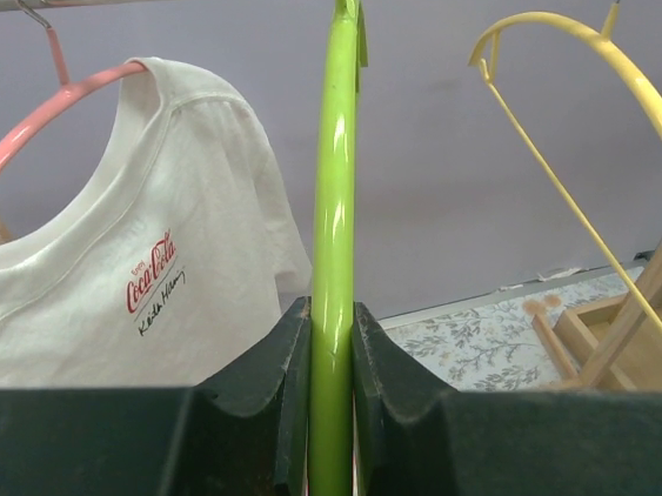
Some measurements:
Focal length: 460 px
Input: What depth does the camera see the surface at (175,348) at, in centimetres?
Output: 36.7 centimetres
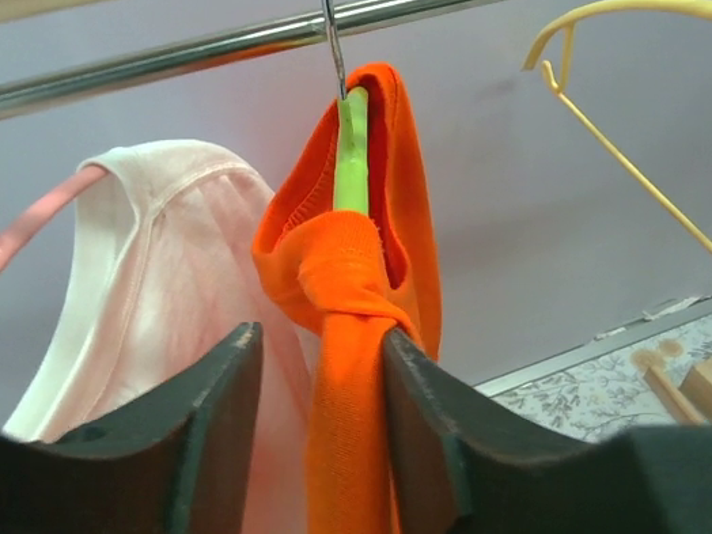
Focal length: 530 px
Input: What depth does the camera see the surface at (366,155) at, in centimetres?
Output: 19.1 centimetres
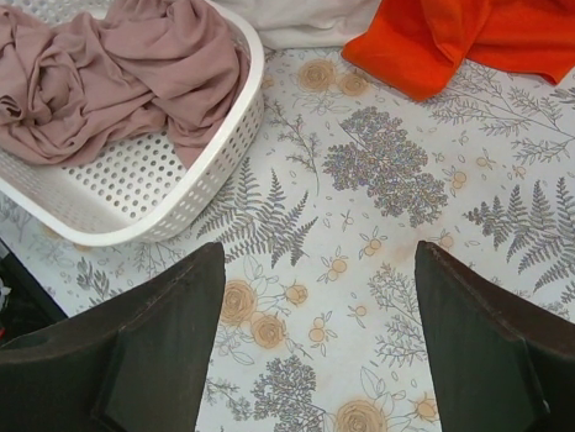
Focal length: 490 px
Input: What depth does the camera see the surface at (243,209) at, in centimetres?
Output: 46.3 centimetres
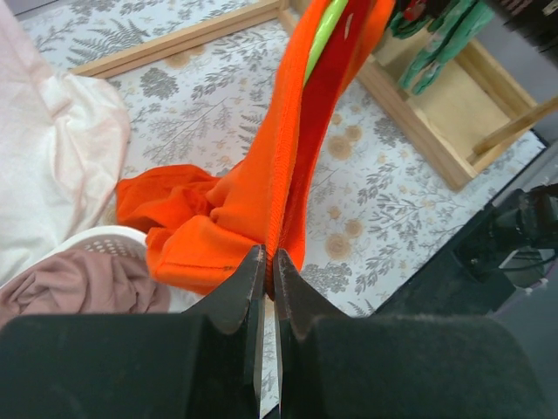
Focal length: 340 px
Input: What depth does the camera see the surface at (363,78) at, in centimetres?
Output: 61.6 centimetres
